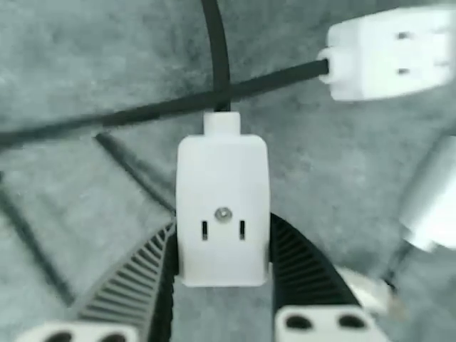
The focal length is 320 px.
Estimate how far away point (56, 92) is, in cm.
15.1
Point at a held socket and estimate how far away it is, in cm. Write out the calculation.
Position in the image: (222, 185)
Endpoints: (221, 112), (224, 286)
Size in the image = √((224 − 221)² + (286 − 112)²) = 174 px
True size ≈ 5.9 cm
Distance = focal length × true size ÷ size in the image = 320 × 5.9 ÷ 174 = 10.9 cm
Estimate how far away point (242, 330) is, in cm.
17.4
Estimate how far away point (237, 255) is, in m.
0.108
